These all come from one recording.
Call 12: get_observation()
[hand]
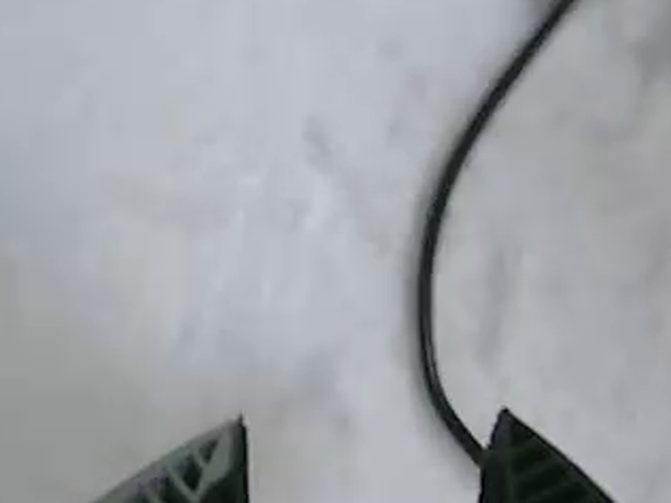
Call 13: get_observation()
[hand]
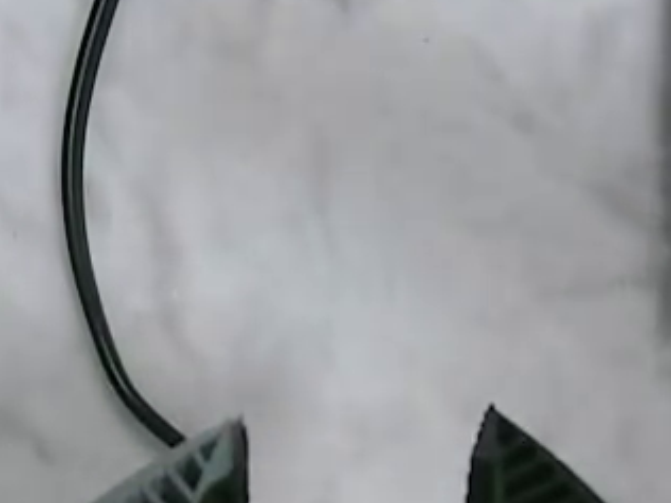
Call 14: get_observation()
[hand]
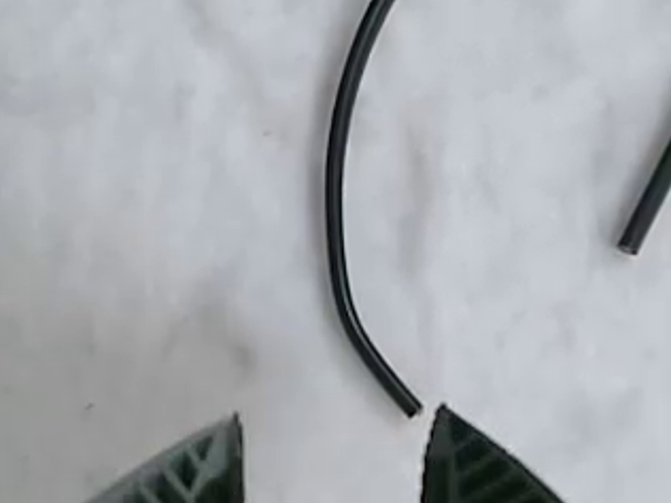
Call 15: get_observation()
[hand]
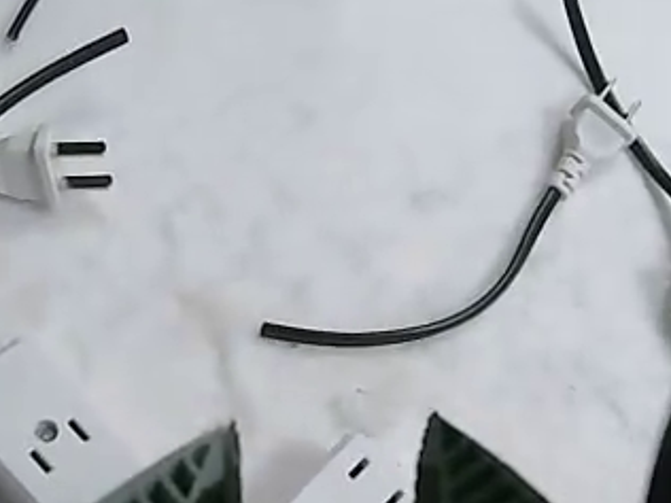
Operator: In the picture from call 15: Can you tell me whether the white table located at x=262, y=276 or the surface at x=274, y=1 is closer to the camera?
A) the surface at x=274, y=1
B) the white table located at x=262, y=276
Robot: B
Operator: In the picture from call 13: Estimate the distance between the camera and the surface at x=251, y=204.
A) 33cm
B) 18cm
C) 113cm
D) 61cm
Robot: B
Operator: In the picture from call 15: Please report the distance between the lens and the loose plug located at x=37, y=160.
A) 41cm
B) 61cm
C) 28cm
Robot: C
